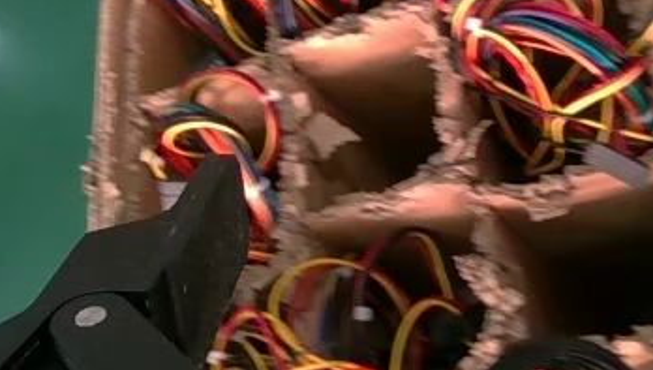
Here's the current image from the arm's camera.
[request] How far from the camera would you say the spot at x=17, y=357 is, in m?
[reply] roughly 0.111 m
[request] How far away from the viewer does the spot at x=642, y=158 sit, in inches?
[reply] roughly 11.0 in
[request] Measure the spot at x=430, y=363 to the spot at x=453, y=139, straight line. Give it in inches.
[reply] roughly 3.4 in
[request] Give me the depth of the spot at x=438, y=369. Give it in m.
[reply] roughly 0.311 m
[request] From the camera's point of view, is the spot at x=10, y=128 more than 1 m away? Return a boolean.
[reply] true
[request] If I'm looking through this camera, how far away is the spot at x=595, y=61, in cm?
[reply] roughly 26.9 cm
